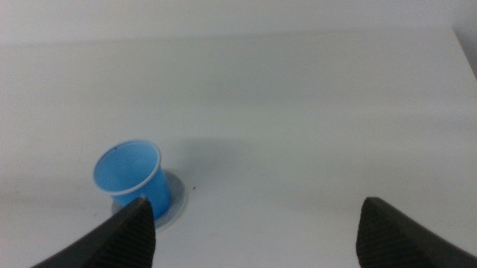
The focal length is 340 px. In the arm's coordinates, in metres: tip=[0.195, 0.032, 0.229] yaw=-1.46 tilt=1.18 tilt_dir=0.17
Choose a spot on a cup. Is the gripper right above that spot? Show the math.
Cup: at (131, 173)
Spot straight below the gripper: below the image
Error right in the image ≈ -0.149 m
Error up in the image ≈ 0.180 m
Image right, in the arm's axes = (cos(yaw), sin(yaw)) = (cos(-1.46), sin(-1.46)) = (0.111, -0.994)
Image up, in the arm's axes = (-sin(yaw), cos(yaw)) = (0.994, 0.111)
Move = error right · image right + error up · image up = -0.149 · (0.111, -0.994) + 0.180 · (0.994, 0.111) = (0.162, 0.168) m
New position = tip + move = (0.195, 0.032) + (0.162, 0.168) = (0.357, 0.200) m
Distance to move = √(0.162² + 0.168²) = 0.233 m
Lined up (within 0.02 m)? 0.233 ≥ 0.02, so no
